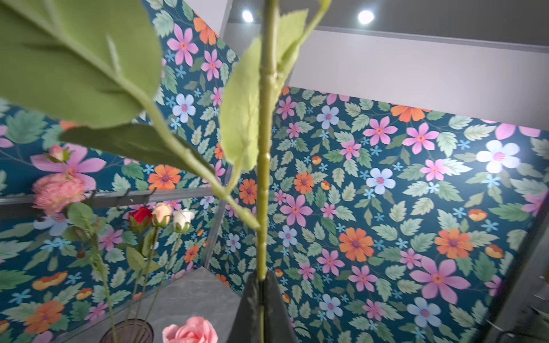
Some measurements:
Depth reading at the surface at <446, 309>? A rough figure will do. Tell me briefly.

61cm, roughly.

Is the surface at <301, 117> nearer to the point the photo was taken from than the surface at <402, 200>? Yes or no?

no

distance from camera to the surface at <338, 95>? A rough figure will do. Tell me briefly.

76cm from the camera.

What's the camera's distance to the surface at <479, 310>? A rough figure will do. Tell me briefly.

58cm.

